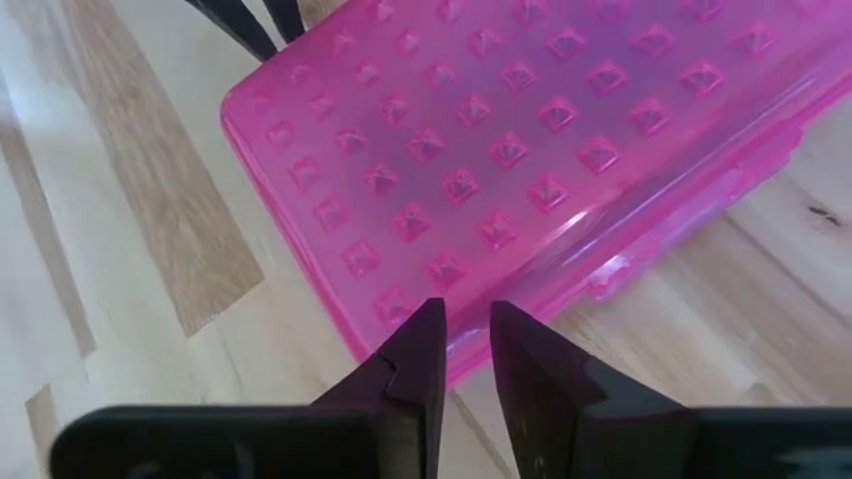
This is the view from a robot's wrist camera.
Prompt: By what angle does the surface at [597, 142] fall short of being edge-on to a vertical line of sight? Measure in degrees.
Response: 88°

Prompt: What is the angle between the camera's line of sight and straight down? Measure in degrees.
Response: 20°

